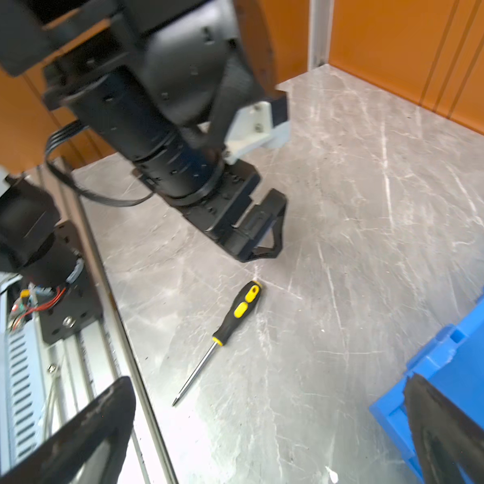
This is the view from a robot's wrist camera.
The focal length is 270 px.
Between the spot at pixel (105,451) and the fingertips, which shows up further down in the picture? the spot at pixel (105,451)
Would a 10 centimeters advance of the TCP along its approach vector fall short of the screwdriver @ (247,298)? yes
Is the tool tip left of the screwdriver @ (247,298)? no
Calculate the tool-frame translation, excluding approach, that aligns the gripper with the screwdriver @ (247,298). 2.5 centimeters to the left, 12.9 centimeters down
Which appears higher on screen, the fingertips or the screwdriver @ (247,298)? the screwdriver @ (247,298)
